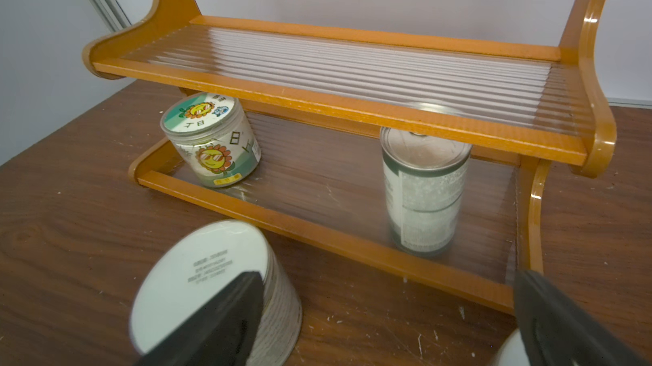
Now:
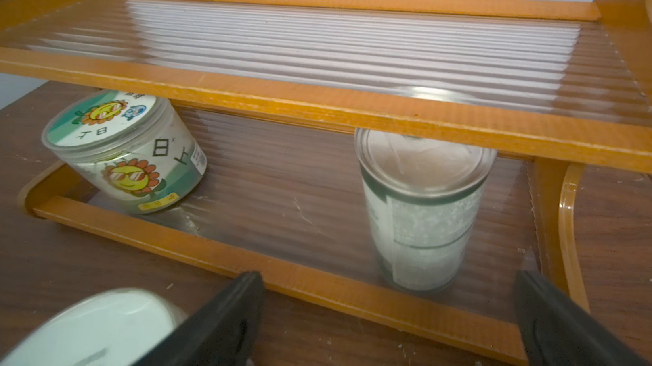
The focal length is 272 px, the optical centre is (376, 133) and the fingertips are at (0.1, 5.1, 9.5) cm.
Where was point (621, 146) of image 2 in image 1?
[540, 143]
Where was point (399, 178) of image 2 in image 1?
[407, 159]
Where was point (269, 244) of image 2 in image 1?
[307, 216]
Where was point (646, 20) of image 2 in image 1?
[577, 64]
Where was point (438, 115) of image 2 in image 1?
[433, 121]
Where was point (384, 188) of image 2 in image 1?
[397, 164]
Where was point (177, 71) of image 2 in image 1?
[265, 85]
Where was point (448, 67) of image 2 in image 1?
[446, 90]
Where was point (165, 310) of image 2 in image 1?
[260, 234]
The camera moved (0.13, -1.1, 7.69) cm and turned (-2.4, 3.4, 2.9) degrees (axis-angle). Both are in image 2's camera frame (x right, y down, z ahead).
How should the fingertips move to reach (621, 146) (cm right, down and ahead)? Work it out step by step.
In image 1: (540, 143)
Lens distortion: small
Without the rotation = (540, 143) rotated by (2.4, -3.4, -2.9) degrees = (519, 124)
Shift in x = 519 - 621 = -102 px
Pixels from centre = 519 - 376 = 143 px
Depth = (focal length * move right - pixels from centre * move ahead) / shift = (272 * 0.13 - 143 * 7.69) / (-102) = (35.36 - 1099.67) / (-102) = -1064.31 / (-102) = 10.4 cm
Right of the camera = (x - centre x) * depth / focal length = (621 - 376) * 10.4 / 272 = 9.4 cm
Down from the camera = (y - centre y) * depth / focal length = (146 - 133) * 10.4 / 272 = 0.5 cm
From the fingertips = (right, down, depth) - fingertips = (9.4, 0.5, 10.4) - (0.1, 5.1, 9.5) = (9.3, -4.6, 0.9) cm
If I closed now, would that point be between the fingertips? no
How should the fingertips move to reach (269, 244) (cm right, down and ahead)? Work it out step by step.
In image 1: (307, 216)
Lens distortion: small
Without the rotation = (307, 216) rotated by (2.4, -3.4, -2.9) degrees = (295, 209)
Shift in y = 209 - 244 = -35 px
Pixels from centre = 209 - 133 = 76 px
Depth = (focal length * move down - pixels from centre * move ahead) / shift = (272 * (-1.1) - 76 * 7.69) / (-35) = (-299.2 - 584.44) / (-35) = -883.64 / (-35) = 25.2 cm
Right of the camera ~ -10.0 cm
Down from the camera ~ 9.6 cm
From the fingertips = (right, down, depth) - fingertips = (-10.0, 9.6, 25.2) - (0.1, 5.1, 9.5) = (-10.1, 4.5, 15.7) cm
If I closed now, would that point be between the fingertips? no
